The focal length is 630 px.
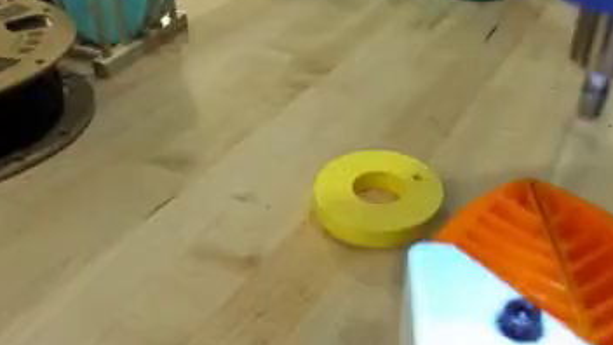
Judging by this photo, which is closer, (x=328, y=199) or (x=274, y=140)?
(x=328, y=199)

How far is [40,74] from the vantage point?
0.465 metres

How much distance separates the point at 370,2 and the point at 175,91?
278 mm

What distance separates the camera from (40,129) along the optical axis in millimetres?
510

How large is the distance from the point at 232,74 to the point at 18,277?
0.273 metres

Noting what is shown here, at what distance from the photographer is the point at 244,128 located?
0.524 meters

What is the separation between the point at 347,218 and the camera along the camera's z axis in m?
0.407

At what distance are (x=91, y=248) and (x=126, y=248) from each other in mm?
21

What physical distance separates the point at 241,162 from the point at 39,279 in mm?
157

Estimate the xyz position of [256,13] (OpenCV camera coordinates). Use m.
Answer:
(-0.053, -0.176, 0.711)

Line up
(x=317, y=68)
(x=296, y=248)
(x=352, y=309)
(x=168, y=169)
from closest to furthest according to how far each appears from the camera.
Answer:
(x=352, y=309)
(x=296, y=248)
(x=168, y=169)
(x=317, y=68)

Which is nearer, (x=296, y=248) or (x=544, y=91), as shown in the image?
(x=296, y=248)

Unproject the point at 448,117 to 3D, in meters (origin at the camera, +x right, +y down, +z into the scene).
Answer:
(0.121, -0.047, 0.531)

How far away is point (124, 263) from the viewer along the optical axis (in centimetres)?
40.3

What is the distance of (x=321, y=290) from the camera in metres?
0.379

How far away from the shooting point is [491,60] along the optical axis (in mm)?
616

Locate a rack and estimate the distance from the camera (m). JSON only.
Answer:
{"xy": [138, 46], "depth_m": 0.619}

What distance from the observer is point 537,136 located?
503mm
